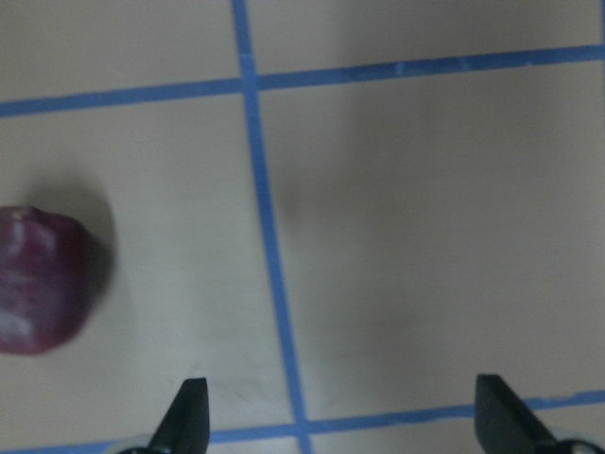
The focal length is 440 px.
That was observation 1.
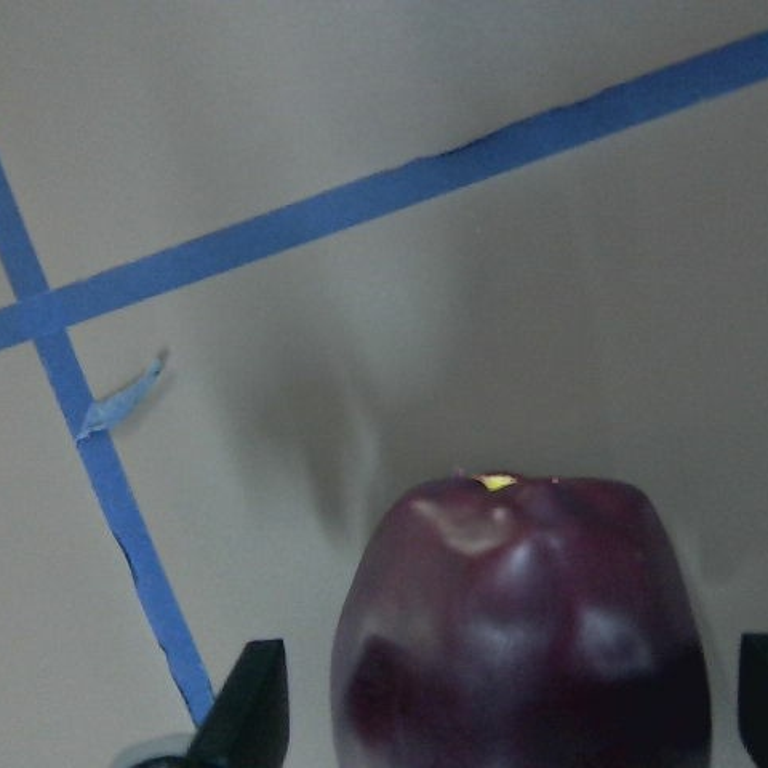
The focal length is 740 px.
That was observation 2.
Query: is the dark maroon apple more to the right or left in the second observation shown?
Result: right
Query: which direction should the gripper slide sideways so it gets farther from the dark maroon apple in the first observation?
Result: right
